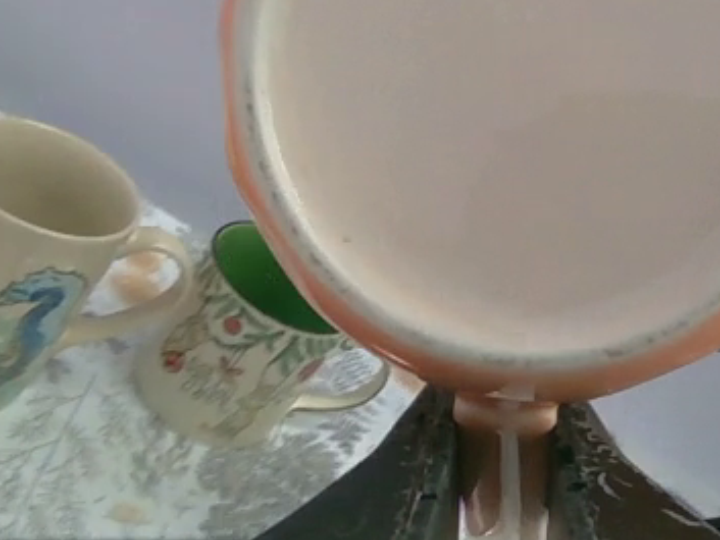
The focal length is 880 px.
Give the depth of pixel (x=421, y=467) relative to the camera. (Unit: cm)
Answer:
10.2 centimetres
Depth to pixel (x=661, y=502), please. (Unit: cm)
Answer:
8.8 centimetres
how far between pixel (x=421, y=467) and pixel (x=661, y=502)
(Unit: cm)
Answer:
2.8 centimetres
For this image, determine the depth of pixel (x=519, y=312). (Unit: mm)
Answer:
105 millimetres
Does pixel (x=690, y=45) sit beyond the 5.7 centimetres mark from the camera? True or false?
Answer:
true
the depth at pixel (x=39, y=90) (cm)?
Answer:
79.2 centimetres
